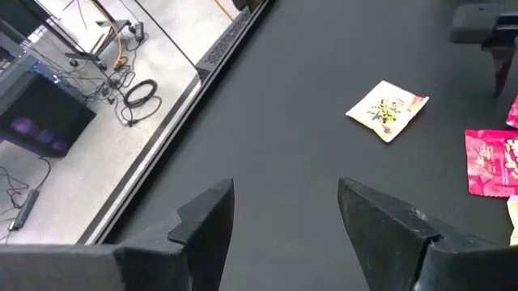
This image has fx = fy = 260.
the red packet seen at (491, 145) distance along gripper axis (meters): 0.188
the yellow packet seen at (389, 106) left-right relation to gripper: right
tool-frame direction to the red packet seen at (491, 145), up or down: down
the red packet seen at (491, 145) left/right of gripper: right
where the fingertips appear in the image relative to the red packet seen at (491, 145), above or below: below
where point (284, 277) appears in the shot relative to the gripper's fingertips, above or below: below
